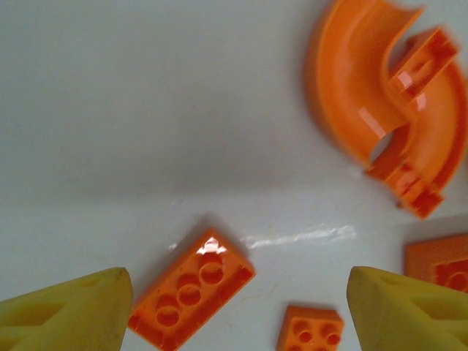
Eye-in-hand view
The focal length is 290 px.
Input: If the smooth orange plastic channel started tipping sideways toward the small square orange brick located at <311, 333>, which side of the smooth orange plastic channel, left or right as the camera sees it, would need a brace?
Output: left
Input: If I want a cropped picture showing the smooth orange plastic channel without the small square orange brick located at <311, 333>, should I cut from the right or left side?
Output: left
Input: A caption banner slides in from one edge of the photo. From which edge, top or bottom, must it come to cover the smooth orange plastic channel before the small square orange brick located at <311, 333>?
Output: top
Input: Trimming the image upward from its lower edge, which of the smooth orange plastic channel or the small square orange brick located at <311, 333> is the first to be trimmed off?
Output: the small square orange brick
